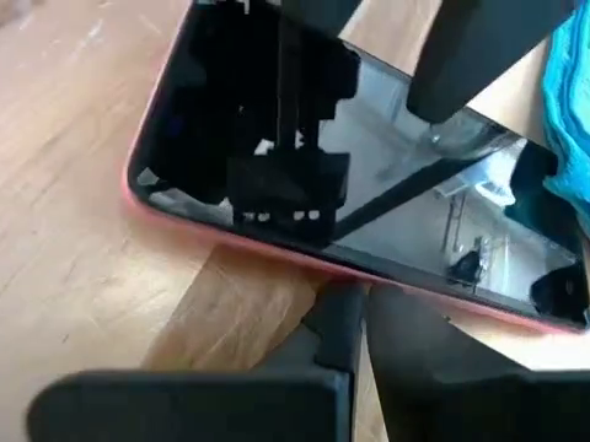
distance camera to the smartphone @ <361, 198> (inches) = 4.5
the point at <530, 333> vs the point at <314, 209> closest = point at <314, 209>
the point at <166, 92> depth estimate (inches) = 4.1
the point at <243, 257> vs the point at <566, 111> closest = point at <243, 257>
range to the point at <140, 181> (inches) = 3.7
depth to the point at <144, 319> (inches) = 3.7
